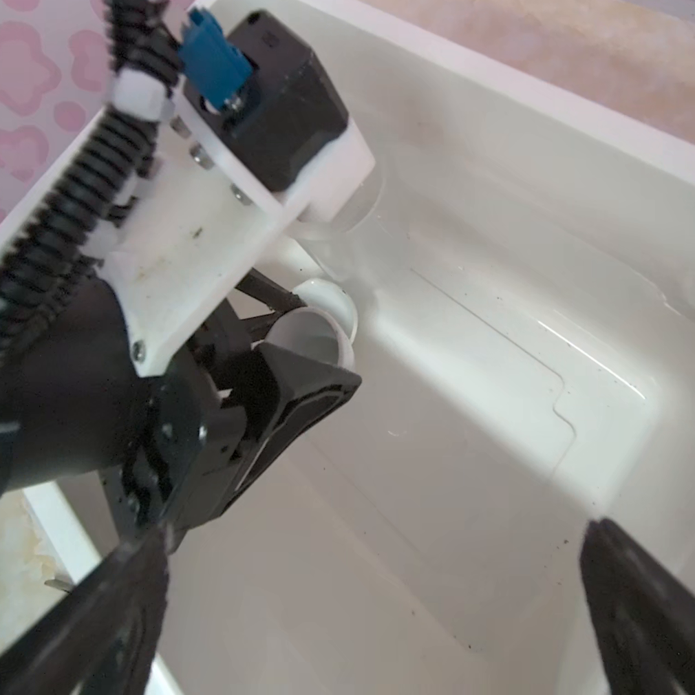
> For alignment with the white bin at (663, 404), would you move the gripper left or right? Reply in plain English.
For alignment with the white bin at (663, 404), the direction of travel is right.
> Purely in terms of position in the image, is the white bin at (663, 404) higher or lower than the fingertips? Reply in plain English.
In the image, the white bin at (663, 404) appears higher than the fingertips.
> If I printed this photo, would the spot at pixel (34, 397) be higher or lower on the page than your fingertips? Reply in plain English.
The spot at pixel (34, 397) is higher in the photo.
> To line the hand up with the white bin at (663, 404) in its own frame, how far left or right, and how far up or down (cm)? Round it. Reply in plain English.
The alignment correction needed for the white bin at (663, 404) in gripper coordinates is 17 cm to the right and 10 cm down.
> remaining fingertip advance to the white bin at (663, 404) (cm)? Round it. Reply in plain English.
In the gripper's forward direction, the gap from the tips to the white bin at (663, 404) measures 15 cm.
